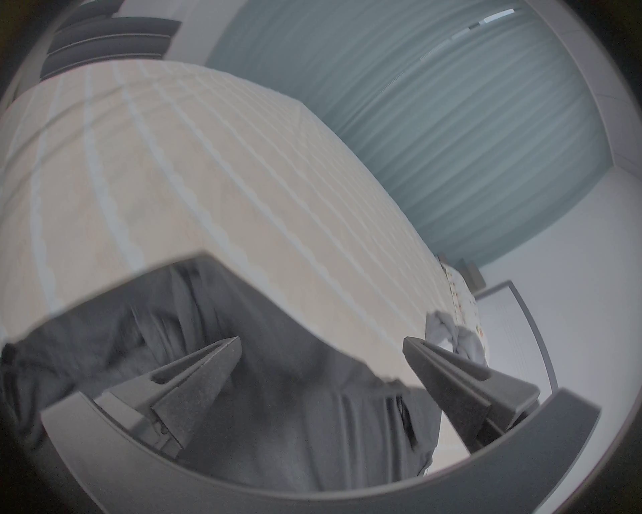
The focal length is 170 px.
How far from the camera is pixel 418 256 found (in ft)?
2.24

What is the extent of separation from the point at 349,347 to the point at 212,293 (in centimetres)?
16.2

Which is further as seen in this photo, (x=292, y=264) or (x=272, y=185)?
(x=272, y=185)

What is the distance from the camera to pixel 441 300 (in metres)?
0.64

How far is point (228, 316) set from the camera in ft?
0.36

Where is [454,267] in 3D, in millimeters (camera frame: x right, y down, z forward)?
(1280, 97, 1398)

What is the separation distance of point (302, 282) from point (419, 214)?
136.4cm

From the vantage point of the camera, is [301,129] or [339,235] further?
[301,129]

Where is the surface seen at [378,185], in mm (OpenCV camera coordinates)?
(319, -394, 888)

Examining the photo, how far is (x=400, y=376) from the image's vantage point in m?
0.23

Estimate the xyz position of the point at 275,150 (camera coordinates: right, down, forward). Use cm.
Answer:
(-9.0, -21.4, 31.1)

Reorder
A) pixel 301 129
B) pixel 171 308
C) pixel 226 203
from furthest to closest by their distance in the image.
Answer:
1. pixel 301 129
2. pixel 226 203
3. pixel 171 308

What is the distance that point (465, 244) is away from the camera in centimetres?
126.1

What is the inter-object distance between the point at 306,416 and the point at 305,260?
0.17m

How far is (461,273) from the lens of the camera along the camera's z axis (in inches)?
50.85

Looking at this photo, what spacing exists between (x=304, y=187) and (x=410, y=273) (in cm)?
39.3

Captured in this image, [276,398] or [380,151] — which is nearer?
[276,398]

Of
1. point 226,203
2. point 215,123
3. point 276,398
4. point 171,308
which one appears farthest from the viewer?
point 215,123

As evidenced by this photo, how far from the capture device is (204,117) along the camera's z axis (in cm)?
21.4

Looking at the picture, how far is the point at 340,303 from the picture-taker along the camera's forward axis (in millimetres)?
222

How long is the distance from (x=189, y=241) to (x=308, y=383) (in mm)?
168

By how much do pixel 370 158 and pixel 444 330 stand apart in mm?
1188

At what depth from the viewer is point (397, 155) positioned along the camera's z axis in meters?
1.06
